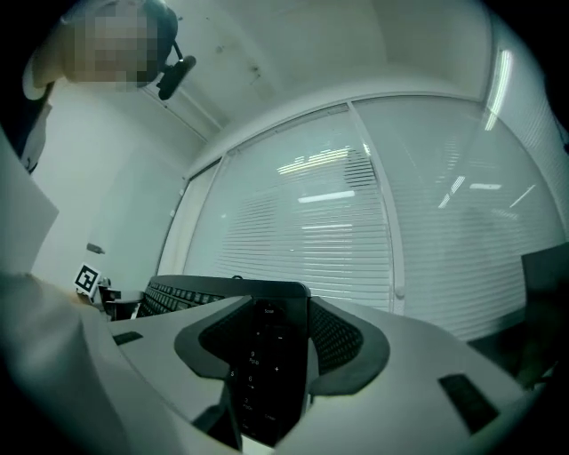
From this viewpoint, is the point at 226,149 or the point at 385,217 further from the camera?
the point at 226,149

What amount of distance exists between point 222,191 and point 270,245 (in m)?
0.698

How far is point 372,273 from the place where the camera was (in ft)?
1.189

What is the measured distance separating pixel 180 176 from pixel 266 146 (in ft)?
4.860

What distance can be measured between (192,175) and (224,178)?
38.16 inches

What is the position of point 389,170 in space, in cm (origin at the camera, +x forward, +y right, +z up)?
(43.6, 42.9, 24.4)

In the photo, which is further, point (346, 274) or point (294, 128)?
point (294, 128)

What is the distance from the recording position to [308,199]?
58.3 centimetres

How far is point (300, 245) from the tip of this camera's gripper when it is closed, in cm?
41.7

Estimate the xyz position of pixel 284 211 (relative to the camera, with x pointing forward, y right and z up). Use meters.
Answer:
(0.621, 0.004, 0.089)

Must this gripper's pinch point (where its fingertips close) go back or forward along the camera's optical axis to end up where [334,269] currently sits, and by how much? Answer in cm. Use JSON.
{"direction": "forward", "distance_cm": 31.7}

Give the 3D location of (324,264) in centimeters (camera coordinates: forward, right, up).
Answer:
(44.6, 14.1, -11.8)

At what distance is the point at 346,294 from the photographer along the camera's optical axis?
377 millimetres

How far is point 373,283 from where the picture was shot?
0.350 metres

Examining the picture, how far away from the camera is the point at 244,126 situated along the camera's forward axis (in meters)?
1.349

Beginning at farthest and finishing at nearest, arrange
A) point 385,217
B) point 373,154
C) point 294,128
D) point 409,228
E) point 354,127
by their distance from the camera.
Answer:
point 294,128, point 354,127, point 373,154, point 385,217, point 409,228

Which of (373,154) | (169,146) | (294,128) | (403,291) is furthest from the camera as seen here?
(169,146)

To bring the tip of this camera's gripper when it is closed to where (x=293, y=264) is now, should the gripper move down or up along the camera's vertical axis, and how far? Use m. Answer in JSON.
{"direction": "down", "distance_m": 0.077}

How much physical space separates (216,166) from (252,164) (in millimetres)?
726

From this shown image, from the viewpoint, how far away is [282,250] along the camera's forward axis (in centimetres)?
54.8

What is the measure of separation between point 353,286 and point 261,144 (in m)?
1.184

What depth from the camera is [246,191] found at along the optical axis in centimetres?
82.9

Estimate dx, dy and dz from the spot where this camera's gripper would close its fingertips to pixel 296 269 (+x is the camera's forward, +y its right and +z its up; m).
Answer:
(0.381, 0.053, -0.094)

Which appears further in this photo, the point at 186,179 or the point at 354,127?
the point at 186,179

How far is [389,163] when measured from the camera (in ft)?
1.451

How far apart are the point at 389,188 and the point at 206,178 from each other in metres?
1.689

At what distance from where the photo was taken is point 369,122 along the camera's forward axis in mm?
567
